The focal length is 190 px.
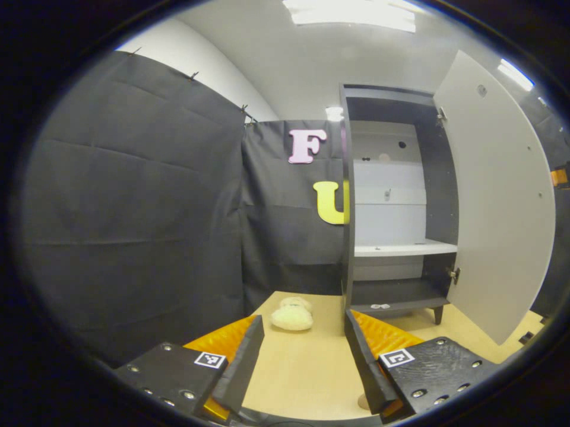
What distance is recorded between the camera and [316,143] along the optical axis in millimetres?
1504

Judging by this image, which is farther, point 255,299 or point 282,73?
point 282,73

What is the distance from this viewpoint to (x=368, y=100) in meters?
0.552

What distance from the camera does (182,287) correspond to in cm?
87.6

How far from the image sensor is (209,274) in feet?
3.541

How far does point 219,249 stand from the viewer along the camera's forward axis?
1215 mm

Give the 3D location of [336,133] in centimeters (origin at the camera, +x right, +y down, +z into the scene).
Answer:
(44.1, -79.9, 148.9)

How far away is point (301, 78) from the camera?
241.9 cm

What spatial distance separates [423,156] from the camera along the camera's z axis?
68.4 cm

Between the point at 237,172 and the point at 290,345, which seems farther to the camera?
the point at 237,172

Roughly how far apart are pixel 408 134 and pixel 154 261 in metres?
1.453

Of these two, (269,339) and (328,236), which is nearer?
(269,339)

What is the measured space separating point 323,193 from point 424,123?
3.018ft

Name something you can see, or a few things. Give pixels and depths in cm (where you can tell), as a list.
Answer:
- open cabinet [393, 207]: 73.8 cm
- table [298, 367]
- door [496, 202]

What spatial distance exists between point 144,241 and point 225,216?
657 mm

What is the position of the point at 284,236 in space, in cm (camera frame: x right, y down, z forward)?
(-0.3, 19.3, 136.1)

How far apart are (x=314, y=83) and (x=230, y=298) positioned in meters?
3.622

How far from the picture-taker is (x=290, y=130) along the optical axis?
5.149ft
